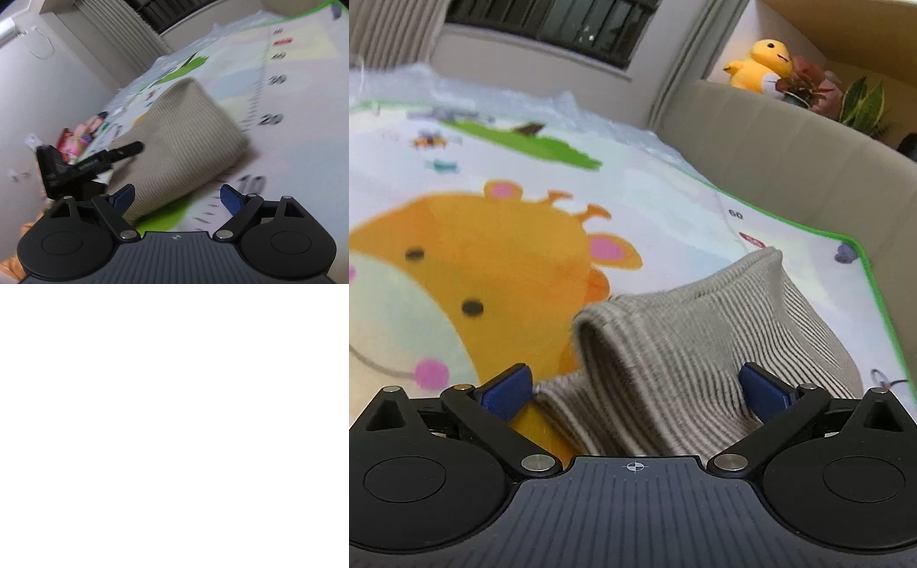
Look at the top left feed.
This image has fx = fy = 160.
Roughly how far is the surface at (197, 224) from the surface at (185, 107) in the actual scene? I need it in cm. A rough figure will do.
about 13 cm
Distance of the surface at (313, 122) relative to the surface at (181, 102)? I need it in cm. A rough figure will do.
about 17 cm
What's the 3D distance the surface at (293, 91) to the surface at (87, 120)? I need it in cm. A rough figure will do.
about 188 cm
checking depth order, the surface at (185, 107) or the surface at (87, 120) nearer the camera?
the surface at (185, 107)
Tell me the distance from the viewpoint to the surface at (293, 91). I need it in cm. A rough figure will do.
about 18 cm
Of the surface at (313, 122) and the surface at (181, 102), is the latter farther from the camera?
yes
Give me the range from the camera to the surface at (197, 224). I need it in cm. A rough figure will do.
about 15 cm
